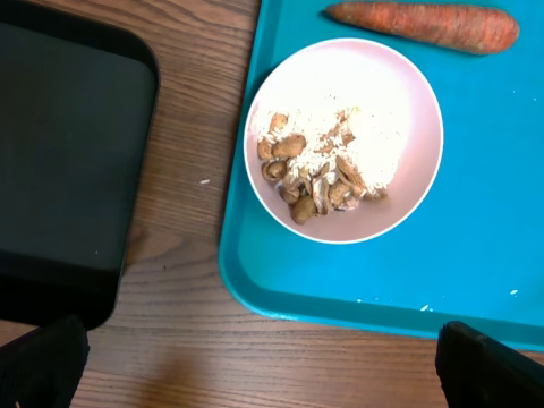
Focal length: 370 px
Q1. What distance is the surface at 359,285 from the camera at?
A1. Roughly 0.288 m.

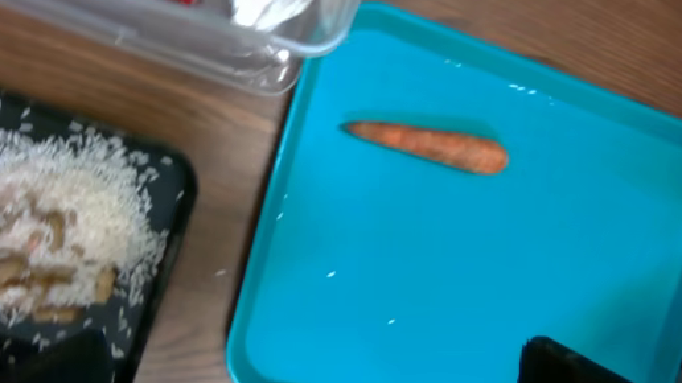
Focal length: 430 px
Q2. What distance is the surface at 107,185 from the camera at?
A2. Roughly 0.271 m.

